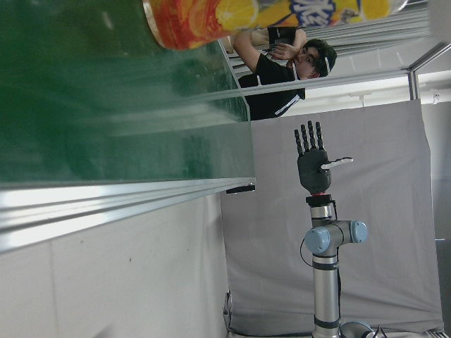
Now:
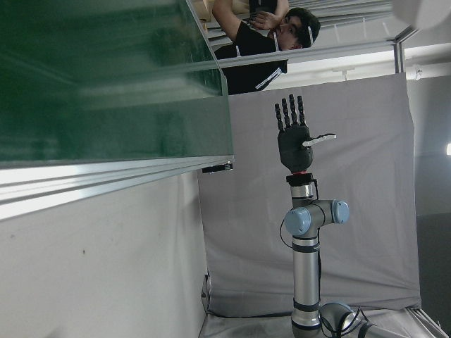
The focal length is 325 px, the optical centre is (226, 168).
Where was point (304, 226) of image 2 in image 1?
[323, 244]
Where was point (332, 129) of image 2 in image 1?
[349, 153]
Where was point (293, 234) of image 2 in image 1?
[313, 252]
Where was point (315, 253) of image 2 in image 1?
[335, 271]
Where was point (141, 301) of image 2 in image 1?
[173, 310]
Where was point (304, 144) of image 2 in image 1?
[322, 167]
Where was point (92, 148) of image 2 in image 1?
[176, 171]
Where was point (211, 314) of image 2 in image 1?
[232, 332]
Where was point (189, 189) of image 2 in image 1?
[213, 208]
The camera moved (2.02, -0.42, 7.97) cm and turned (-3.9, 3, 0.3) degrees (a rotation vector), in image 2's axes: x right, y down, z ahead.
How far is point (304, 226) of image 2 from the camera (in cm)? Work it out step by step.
In image 1: (323, 244)
Lens distortion: small
With the camera's turn undone = (323, 244) rotated by (3.9, -3, -0.3) degrees = (304, 220)
Parallax in y = 220 - 226 = -6 px, too small to triangulate
Depth by eye: about 93.5 cm
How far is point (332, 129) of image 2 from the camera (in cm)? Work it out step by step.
In image 1: (349, 153)
Lens distortion: small
With the camera's turn undone = (349, 153) rotated by (3.9, -3, -0.3) degrees = (330, 131)
Parallax in x = 330 - 332 = -2 px, too small to triangulate
Depth by eye: about 139.8 cm
